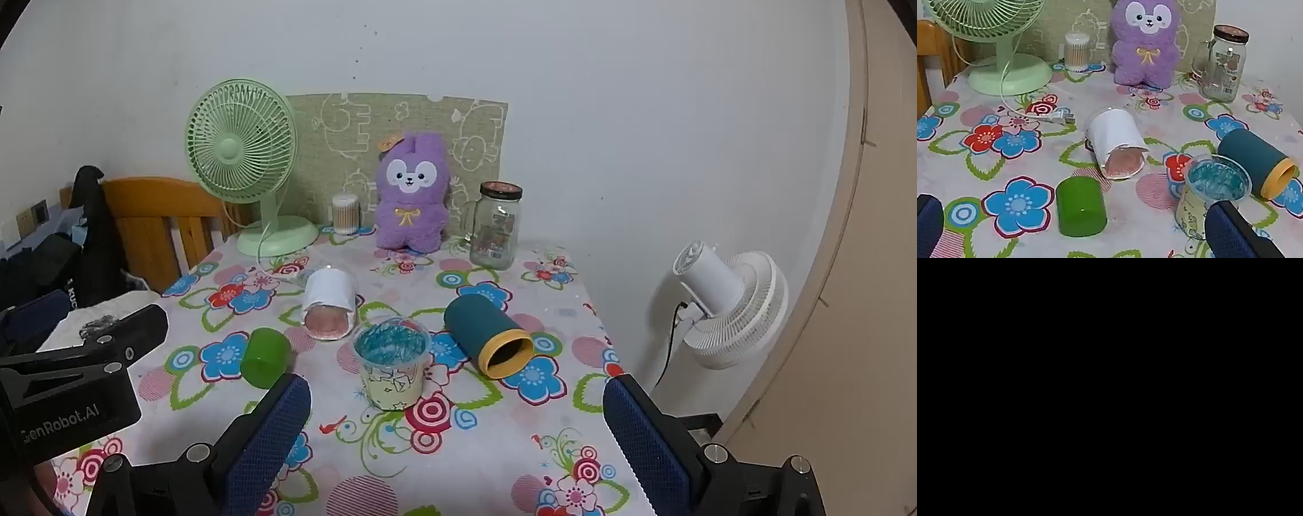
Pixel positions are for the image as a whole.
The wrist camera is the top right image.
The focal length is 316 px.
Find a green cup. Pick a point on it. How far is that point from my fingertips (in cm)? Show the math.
Where the fingertips would meet: pixel (1071, 190), depth ≈ 13.1 cm
Green cup: pixel (1080, 206), depth ≈ 30.1 cm
Forward = object depth - fingertip depth = 30.1 - 13.1 = 17.0 cm
Right of the fingertips ≈ 0.9 cm
Down from the fingertips ≈ 6.3 cm
Straight-line distance = √(forward² + right² + down²) = √(17.0² + 0.9² + 6.3²) = 18.2 cm
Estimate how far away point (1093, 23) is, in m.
0.686
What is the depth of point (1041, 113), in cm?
53.6
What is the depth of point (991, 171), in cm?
40.8
